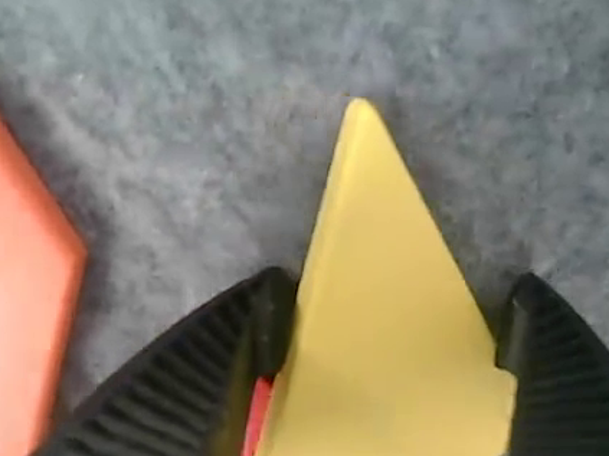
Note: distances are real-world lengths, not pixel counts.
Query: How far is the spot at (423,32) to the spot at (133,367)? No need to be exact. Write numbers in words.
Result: Three inches.
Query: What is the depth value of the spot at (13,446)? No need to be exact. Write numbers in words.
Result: Five inches.
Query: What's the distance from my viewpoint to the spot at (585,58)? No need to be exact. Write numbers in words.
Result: Four inches.
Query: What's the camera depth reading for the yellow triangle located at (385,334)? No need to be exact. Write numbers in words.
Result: Five inches.
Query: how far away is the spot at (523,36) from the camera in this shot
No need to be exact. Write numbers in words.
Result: Four inches.
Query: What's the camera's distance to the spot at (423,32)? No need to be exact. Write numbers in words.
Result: Four inches.
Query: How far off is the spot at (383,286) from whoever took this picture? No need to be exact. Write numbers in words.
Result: Four inches.
